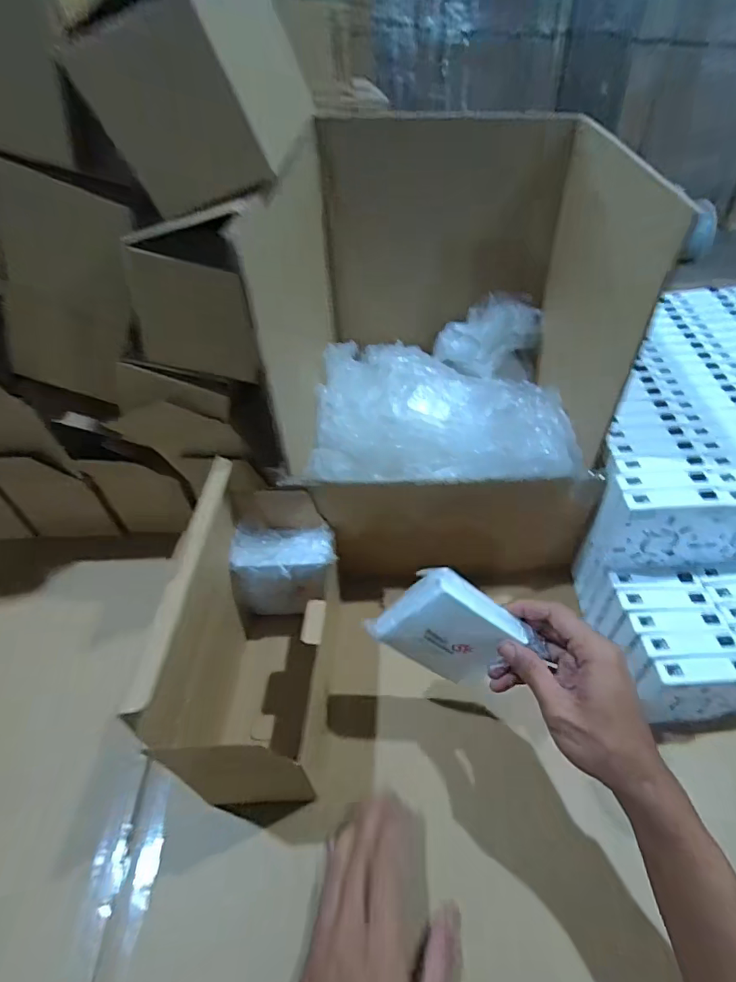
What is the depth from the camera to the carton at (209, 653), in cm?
40.1
